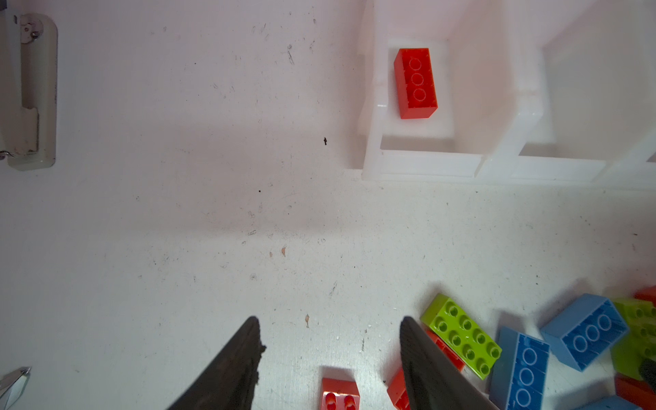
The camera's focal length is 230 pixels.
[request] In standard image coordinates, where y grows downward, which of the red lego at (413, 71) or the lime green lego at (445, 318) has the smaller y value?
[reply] the red lego
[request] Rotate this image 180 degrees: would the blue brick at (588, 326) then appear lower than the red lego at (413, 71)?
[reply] no
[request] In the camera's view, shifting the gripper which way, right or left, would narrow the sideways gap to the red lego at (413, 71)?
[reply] right
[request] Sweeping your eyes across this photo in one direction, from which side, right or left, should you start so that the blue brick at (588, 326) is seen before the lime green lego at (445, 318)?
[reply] right
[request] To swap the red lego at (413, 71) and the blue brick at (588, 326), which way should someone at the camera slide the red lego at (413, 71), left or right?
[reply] right
